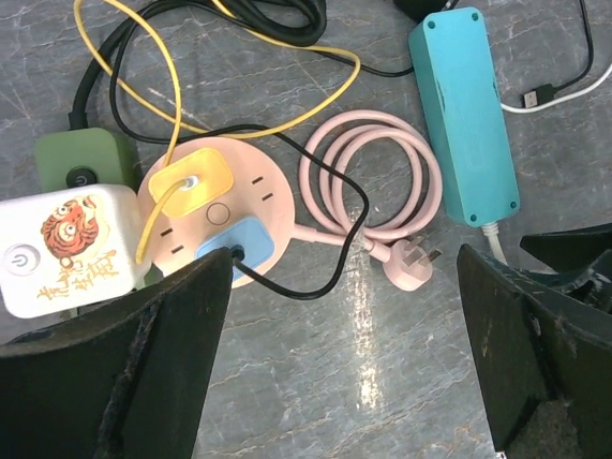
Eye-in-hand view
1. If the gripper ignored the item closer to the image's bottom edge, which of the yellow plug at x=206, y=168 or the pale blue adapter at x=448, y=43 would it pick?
The pale blue adapter
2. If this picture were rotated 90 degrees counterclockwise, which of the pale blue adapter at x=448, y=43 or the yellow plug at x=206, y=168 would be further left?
The pale blue adapter
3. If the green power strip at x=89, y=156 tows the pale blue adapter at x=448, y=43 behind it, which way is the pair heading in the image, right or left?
Left
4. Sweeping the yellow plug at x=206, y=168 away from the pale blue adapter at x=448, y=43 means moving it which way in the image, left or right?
Left
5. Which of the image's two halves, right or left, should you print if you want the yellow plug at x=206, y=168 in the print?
Left
